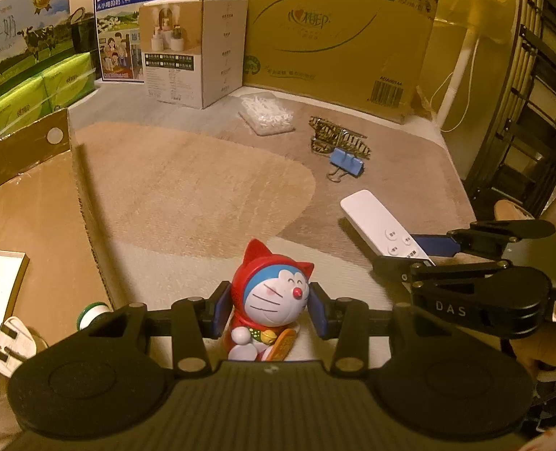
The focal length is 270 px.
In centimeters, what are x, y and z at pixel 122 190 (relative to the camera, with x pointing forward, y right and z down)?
(25.1, -16.4, -3.7)

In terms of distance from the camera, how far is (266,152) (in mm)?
322

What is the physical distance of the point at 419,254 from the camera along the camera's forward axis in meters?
0.209

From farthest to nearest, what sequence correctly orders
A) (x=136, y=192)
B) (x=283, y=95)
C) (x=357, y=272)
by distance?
1. (x=283, y=95)
2. (x=136, y=192)
3. (x=357, y=272)

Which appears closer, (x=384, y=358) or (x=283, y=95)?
(x=384, y=358)

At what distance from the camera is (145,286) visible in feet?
0.609

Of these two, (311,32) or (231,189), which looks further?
(311,32)

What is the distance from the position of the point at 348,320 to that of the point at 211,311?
55 millimetres

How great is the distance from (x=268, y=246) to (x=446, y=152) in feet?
1.285

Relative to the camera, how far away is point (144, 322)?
0.082 metres

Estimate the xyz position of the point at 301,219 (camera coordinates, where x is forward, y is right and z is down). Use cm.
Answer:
(25.4, 2.2, -0.5)

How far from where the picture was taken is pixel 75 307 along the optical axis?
6.25 inches

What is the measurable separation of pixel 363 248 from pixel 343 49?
345 mm

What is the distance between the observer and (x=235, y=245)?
22.4 centimetres

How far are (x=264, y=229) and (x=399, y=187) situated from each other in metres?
0.187

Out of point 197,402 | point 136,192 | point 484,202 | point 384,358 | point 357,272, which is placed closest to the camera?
point 197,402

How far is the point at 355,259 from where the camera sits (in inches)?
9.11

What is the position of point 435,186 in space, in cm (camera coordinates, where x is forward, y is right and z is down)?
(32.5, 21.8, -5.3)

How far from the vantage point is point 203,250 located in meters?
0.217

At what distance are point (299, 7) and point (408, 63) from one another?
0.675ft

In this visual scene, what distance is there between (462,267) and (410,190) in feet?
0.627

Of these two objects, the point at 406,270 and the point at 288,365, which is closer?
the point at 288,365

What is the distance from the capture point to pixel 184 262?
20.6 cm
